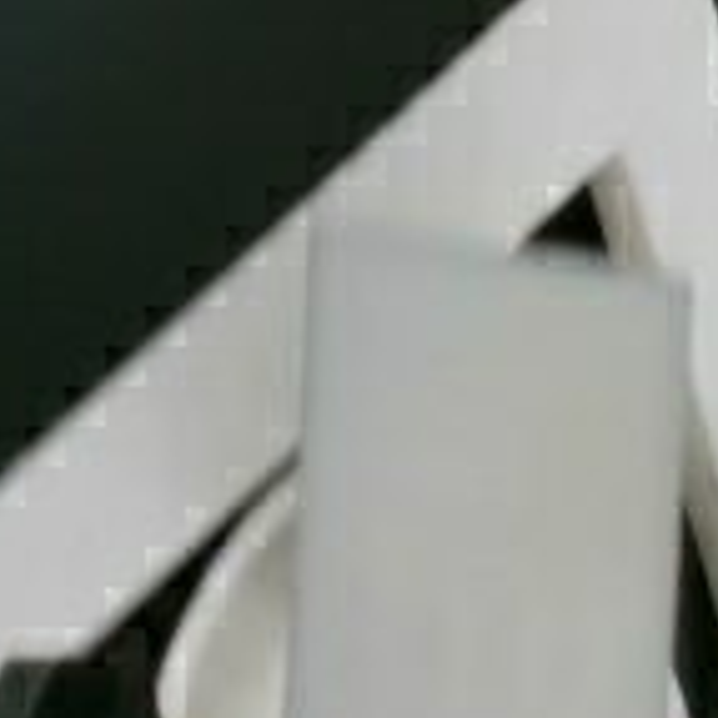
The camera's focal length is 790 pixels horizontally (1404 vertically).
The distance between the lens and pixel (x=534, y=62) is 13.2 cm.
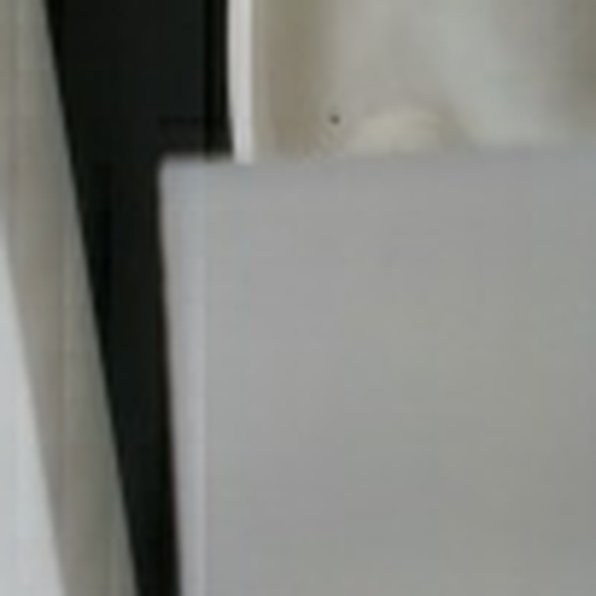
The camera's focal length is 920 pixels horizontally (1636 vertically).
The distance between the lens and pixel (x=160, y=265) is 17.6 cm.
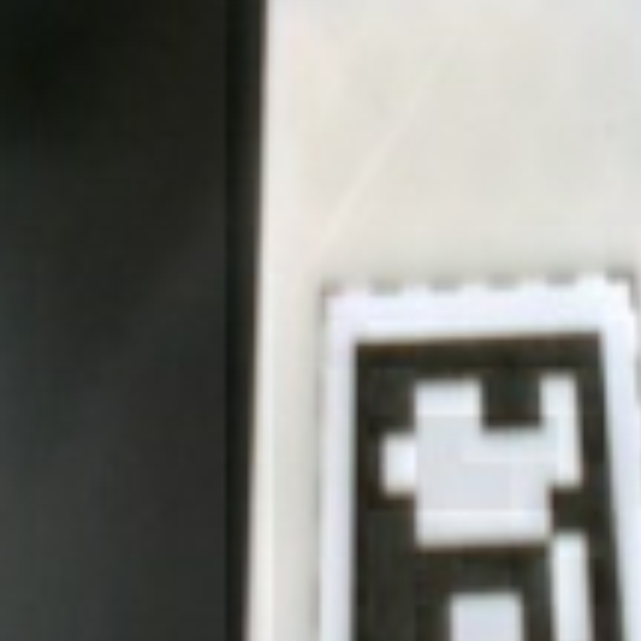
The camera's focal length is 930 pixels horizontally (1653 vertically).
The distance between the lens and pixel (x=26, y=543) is 11.2 cm.
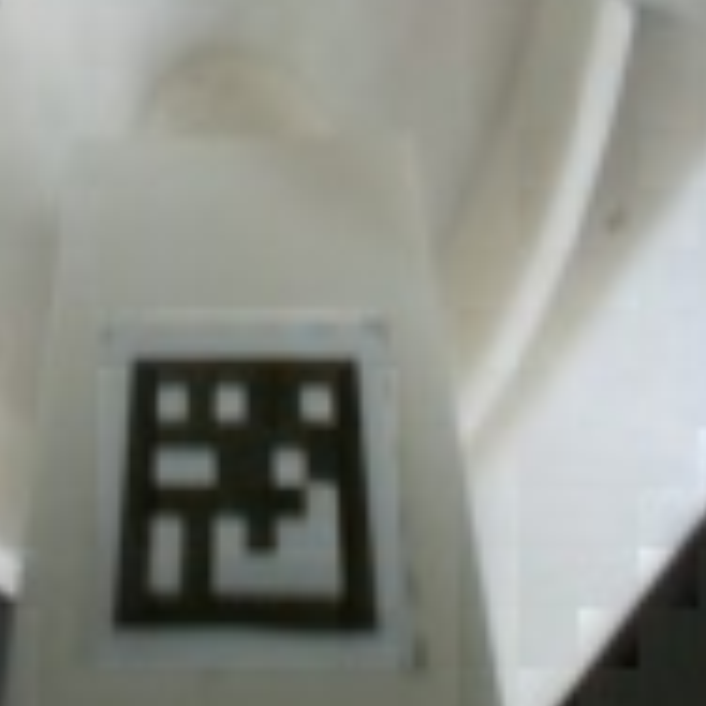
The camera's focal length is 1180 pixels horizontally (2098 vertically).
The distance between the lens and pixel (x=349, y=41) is 15.5 cm.
